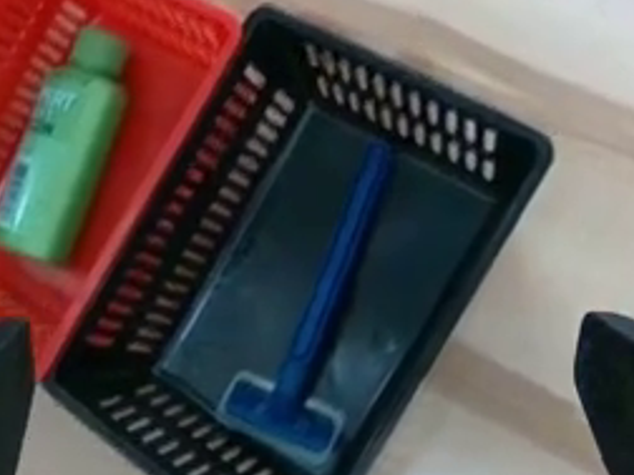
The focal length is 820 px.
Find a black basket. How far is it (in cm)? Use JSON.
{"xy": [205, 292], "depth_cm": 32.6}
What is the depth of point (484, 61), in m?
0.307
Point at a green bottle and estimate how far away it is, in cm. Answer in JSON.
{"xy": [54, 177], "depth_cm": 33.2}
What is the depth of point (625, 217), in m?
0.281
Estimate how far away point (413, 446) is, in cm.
29.2
